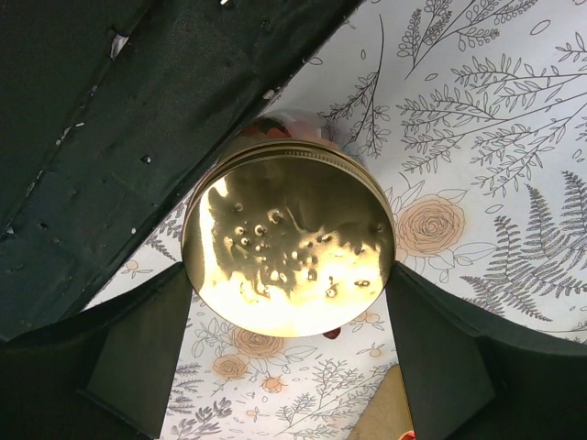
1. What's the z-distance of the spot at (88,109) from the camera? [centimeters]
18.3
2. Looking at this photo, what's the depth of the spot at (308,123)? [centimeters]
17.6
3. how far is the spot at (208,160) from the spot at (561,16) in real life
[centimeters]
17.5
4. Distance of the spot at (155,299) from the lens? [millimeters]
107
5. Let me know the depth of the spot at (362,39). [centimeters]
16.1
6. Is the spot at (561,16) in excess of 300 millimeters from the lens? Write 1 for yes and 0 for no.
0
